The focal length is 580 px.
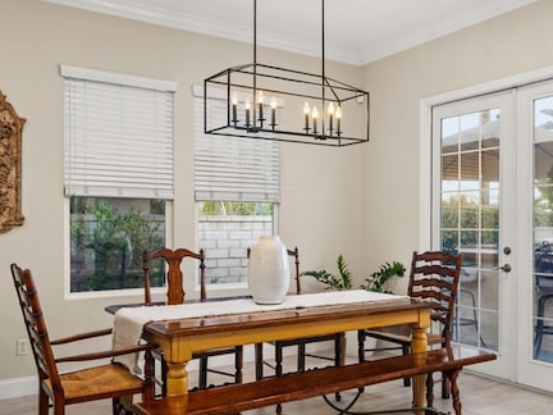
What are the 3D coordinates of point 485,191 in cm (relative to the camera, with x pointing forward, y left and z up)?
(474, -175, 13)

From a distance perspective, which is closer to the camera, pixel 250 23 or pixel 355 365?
pixel 355 365

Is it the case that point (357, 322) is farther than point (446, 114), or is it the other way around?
point (446, 114)

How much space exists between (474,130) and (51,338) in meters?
3.80

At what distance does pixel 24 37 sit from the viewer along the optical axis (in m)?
4.40

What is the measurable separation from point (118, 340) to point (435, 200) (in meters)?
3.21

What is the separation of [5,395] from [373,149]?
12.7 ft

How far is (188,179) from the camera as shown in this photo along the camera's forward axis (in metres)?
5.06

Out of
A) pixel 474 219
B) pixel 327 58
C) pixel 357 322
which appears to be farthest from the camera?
pixel 327 58

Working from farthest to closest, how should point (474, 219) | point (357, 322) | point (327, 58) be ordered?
point (327, 58) > point (474, 219) > point (357, 322)

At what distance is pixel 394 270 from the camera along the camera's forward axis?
17.8ft

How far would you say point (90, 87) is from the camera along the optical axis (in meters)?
4.65

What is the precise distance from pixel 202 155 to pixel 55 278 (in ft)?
5.18

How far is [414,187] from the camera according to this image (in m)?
5.34

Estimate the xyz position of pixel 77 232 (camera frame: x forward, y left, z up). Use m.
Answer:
(4.62, 1.56, -0.20)

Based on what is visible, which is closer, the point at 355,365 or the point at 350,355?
the point at 355,365

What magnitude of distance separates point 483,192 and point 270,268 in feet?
7.80

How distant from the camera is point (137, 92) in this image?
15.9 ft

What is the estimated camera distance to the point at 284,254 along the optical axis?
3261 mm

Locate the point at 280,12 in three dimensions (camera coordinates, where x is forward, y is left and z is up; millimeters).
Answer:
(4872, -40, 1642)

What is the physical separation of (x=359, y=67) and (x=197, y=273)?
109 inches

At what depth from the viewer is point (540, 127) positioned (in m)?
4.31

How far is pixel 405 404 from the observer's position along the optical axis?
156 inches
